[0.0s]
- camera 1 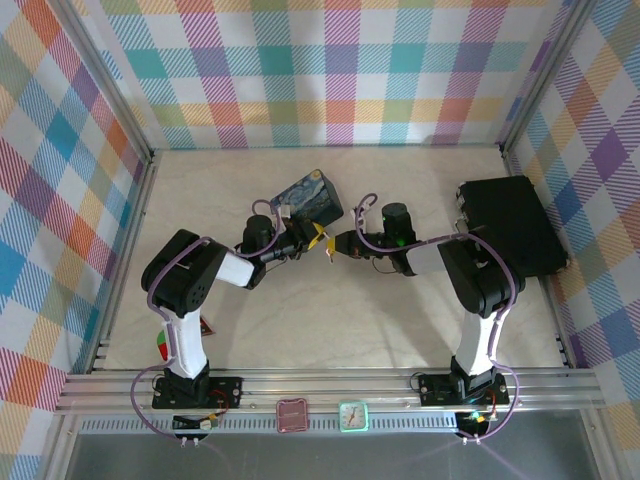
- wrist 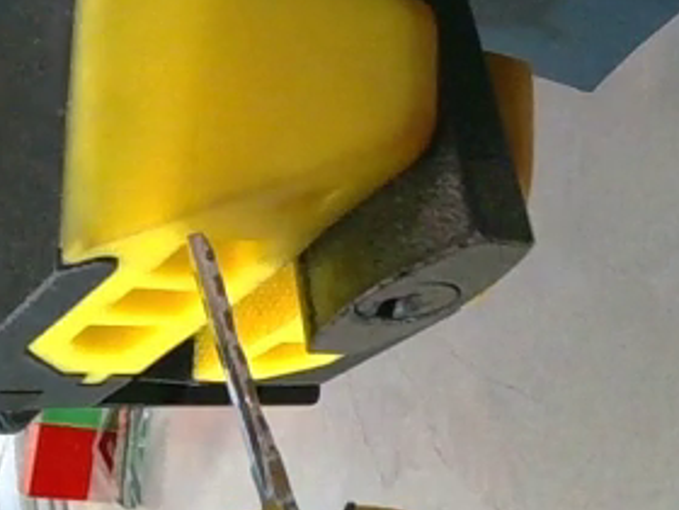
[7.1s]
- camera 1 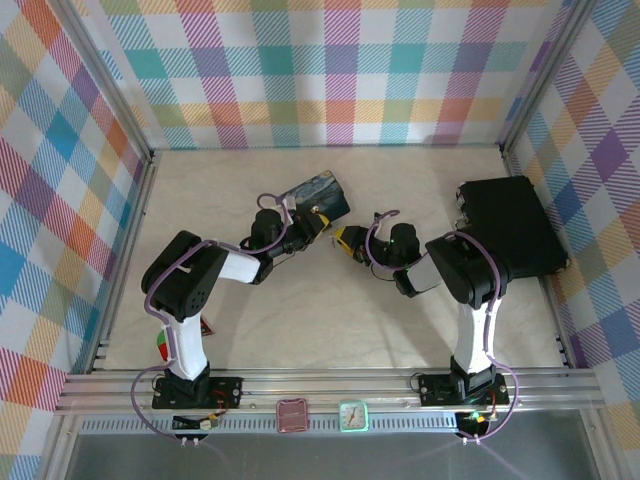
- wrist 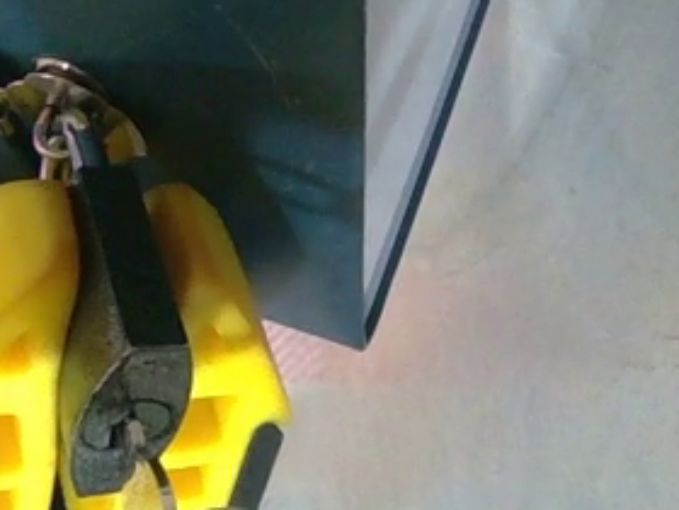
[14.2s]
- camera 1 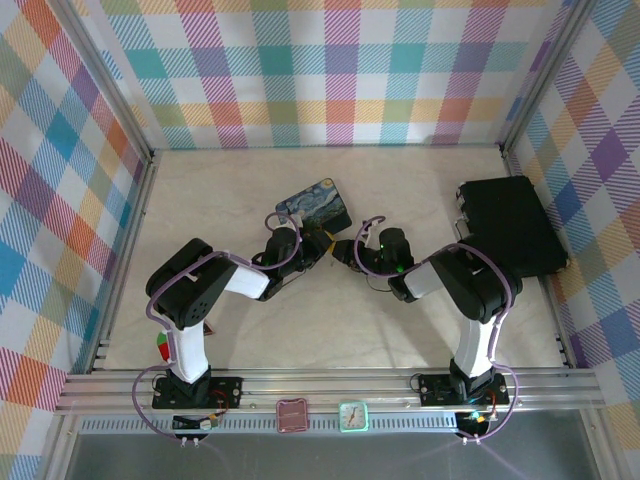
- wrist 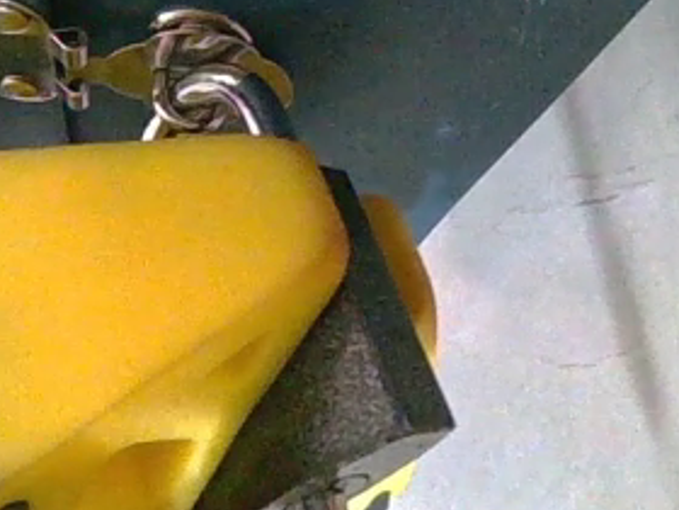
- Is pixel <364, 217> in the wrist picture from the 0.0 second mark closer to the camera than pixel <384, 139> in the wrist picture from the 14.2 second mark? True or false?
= True
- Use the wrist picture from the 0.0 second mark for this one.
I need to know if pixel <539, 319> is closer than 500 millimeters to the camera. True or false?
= True
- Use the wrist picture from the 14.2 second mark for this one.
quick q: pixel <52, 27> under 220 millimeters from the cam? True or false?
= True
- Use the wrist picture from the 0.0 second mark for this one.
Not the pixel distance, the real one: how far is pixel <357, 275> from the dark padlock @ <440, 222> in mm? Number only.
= 12
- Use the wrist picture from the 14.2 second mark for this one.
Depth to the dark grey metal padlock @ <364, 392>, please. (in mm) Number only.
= 82
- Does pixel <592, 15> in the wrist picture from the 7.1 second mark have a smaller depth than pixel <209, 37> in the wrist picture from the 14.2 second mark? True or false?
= False
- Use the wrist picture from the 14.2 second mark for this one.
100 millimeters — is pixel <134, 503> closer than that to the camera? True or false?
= True
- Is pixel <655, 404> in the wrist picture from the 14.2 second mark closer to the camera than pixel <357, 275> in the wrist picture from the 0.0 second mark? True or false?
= False
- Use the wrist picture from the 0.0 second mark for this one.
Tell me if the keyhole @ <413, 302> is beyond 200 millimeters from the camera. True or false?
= False
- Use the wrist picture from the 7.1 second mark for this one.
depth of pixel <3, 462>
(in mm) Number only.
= 116
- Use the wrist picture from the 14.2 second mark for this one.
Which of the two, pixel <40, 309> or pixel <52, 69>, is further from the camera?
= pixel <52, 69>
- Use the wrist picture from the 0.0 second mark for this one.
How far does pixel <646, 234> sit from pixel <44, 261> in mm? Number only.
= 127
